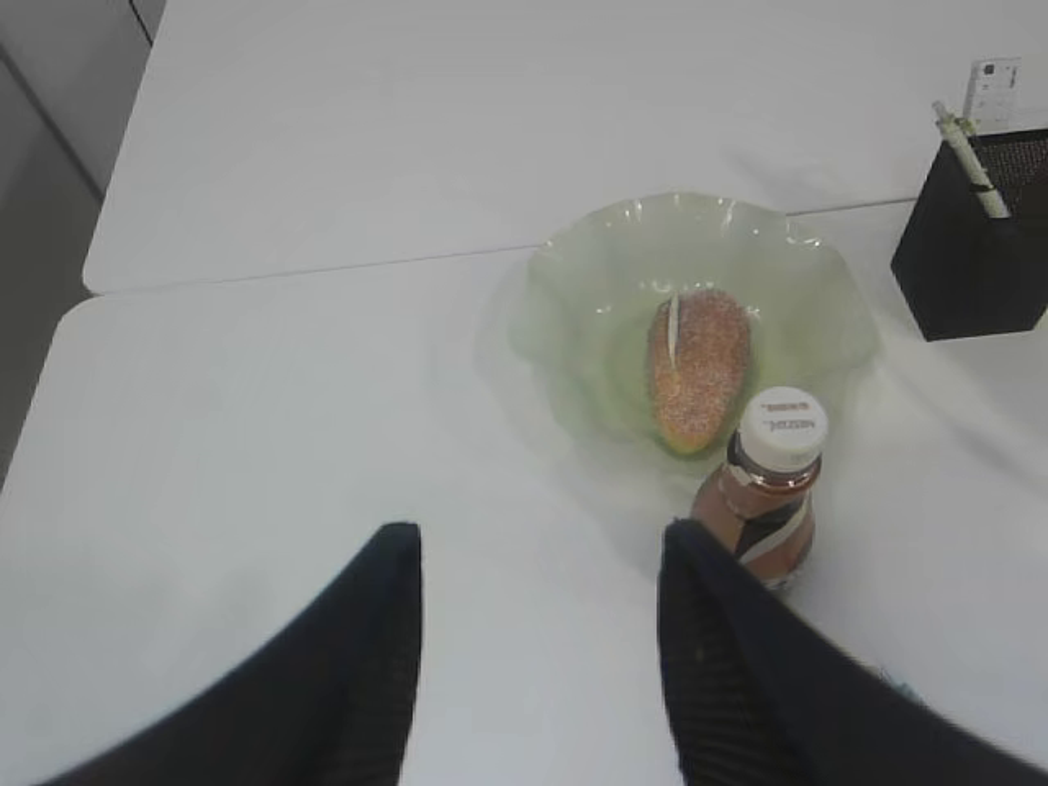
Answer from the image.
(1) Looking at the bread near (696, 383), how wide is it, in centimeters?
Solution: Close to 5.5 cm.
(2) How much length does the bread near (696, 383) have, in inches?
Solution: Around 4.0 in, longest side.
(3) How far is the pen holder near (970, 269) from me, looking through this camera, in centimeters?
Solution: The pen holder near (970, 269) sits about 48.2 cm away.
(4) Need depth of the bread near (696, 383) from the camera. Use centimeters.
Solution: 46.1 cm, roughly.
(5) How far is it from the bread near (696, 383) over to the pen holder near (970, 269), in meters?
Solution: ~0.181 m
